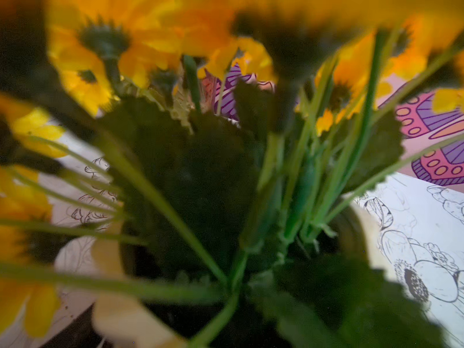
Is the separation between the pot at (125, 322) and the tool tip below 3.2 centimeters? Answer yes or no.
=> No.
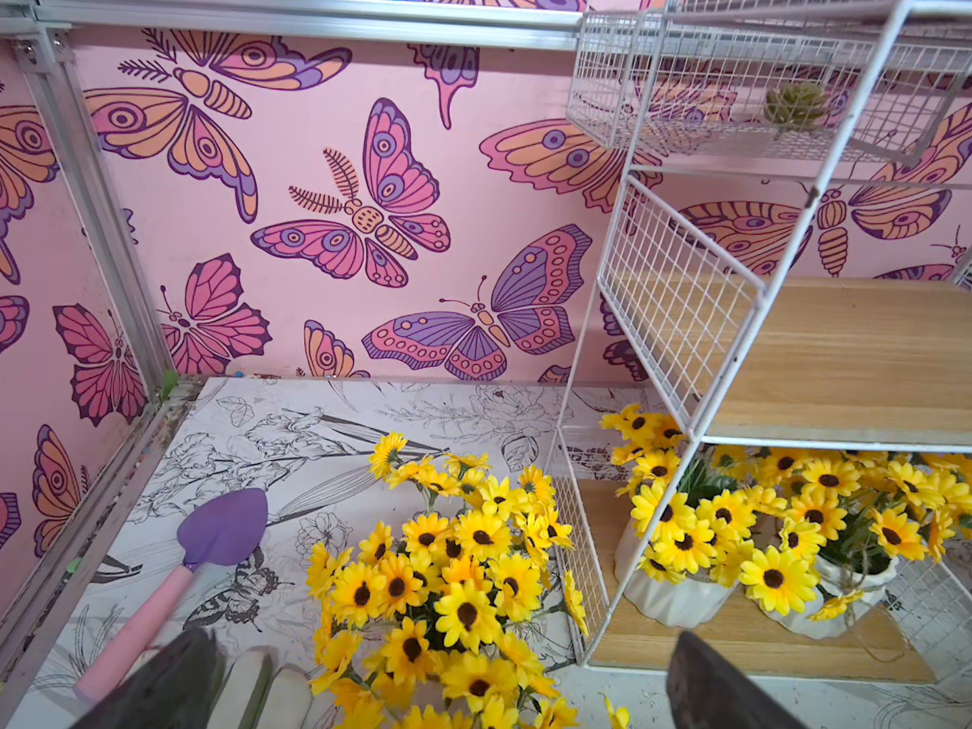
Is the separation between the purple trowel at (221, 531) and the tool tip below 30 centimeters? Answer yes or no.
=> No.
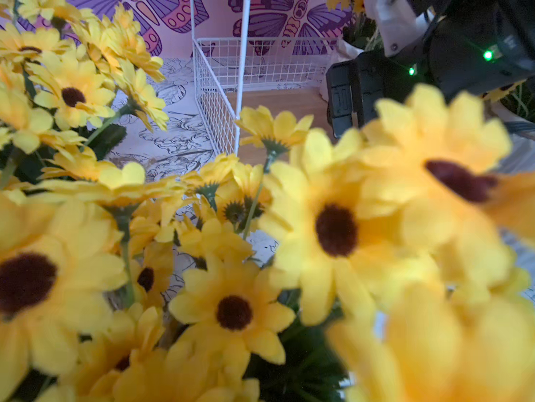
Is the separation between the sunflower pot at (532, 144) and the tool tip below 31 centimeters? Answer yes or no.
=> No.
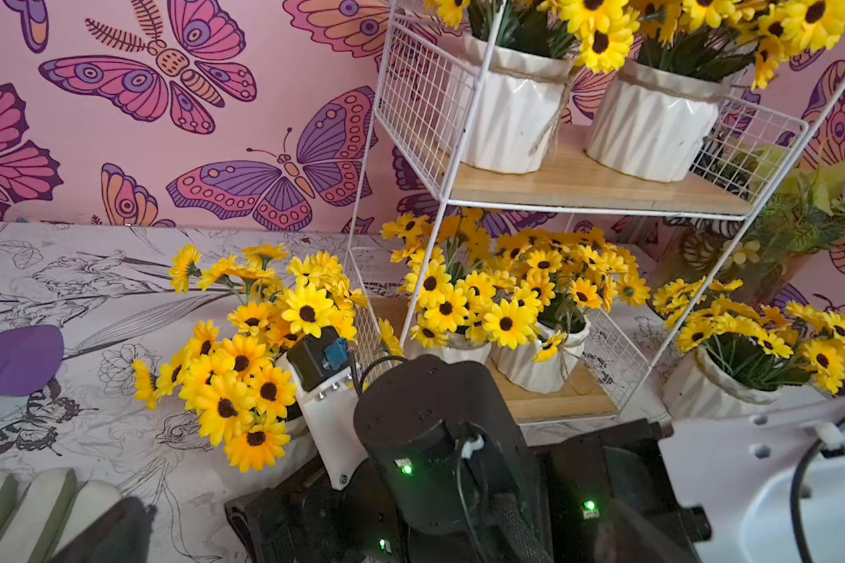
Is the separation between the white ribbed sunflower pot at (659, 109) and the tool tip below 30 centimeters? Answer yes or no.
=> No.
